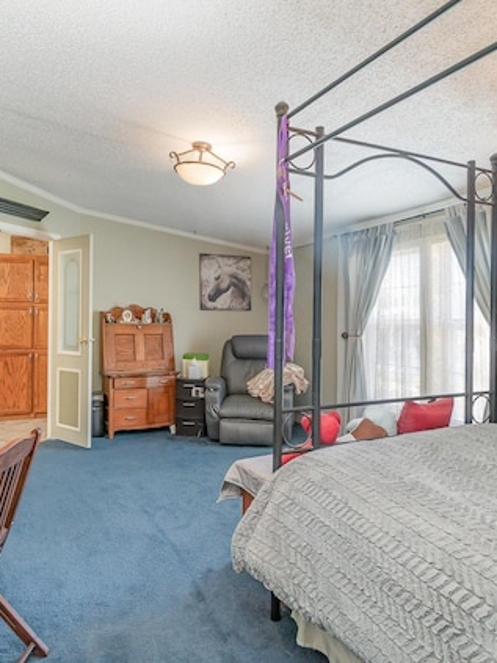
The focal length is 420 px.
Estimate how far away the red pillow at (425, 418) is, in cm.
269.5
